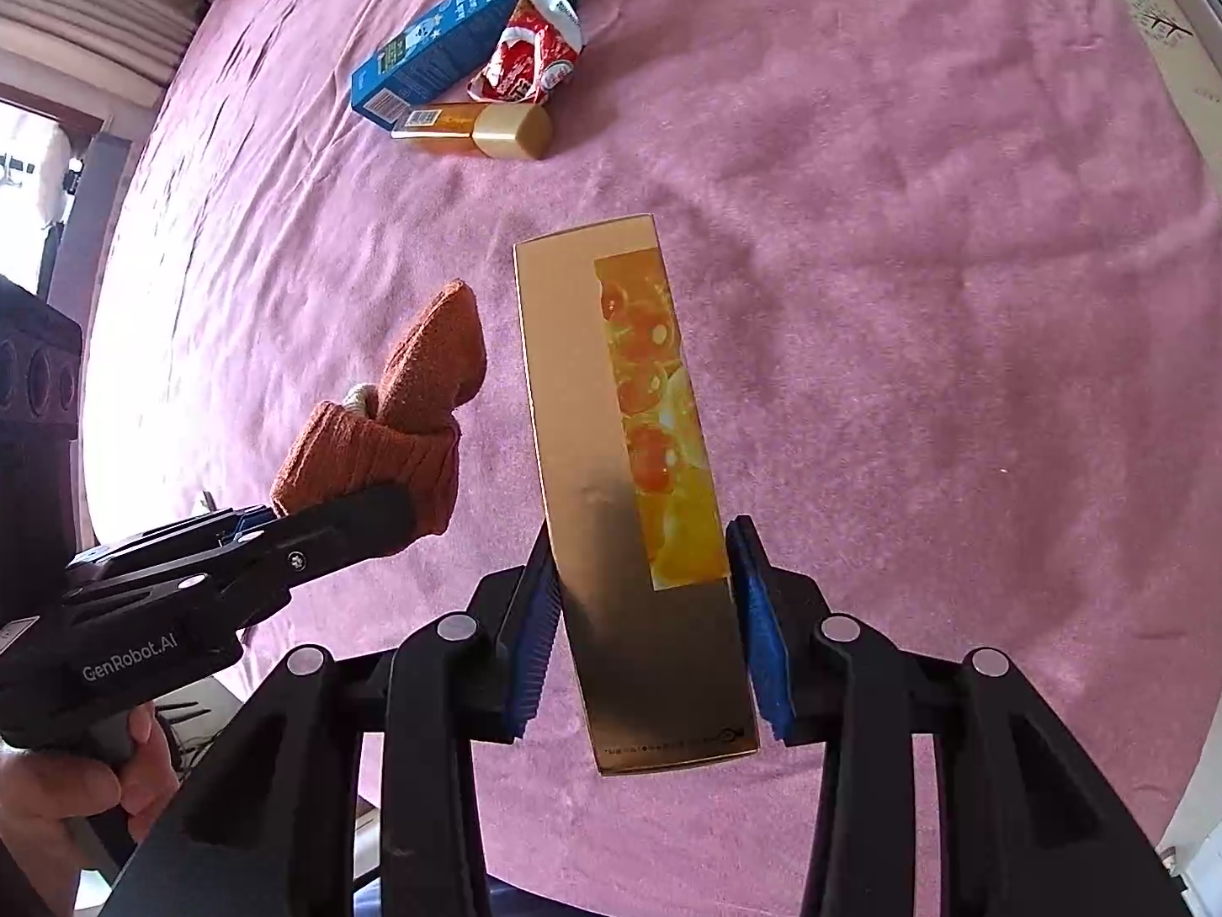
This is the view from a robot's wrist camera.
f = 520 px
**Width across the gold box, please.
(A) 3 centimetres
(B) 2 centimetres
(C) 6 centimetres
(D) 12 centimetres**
(A)

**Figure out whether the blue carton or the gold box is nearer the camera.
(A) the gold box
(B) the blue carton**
(A)

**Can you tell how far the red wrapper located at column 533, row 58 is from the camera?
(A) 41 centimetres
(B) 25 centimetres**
(B)

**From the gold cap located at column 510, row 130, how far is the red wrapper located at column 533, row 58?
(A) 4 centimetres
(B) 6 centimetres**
(B)

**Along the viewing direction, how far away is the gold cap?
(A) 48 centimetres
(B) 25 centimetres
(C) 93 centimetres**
(B)

